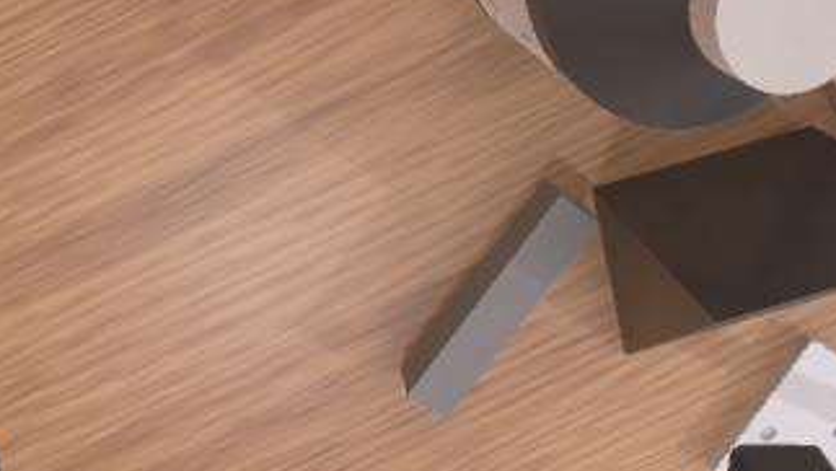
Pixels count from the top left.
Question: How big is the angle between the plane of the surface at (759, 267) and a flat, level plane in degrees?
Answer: 90°

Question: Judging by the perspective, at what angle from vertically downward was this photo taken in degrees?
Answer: 22°

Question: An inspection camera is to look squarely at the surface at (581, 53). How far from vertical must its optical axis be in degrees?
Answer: 56°

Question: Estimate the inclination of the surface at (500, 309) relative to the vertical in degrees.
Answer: 90°

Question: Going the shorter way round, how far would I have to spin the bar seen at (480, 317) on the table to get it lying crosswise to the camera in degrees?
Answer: 54°

